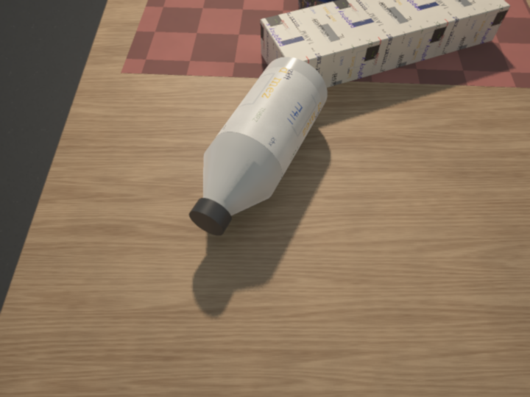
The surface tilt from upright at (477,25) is 0°.
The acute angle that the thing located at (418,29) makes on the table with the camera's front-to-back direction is 69°.
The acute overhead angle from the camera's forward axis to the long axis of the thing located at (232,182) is 27°.
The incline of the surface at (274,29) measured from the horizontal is 0°.
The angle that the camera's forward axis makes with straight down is 33°.
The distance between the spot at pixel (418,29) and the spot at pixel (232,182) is 0.263 metres.
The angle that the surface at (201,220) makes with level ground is 90°.
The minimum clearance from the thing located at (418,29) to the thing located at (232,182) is 0.012 metres.
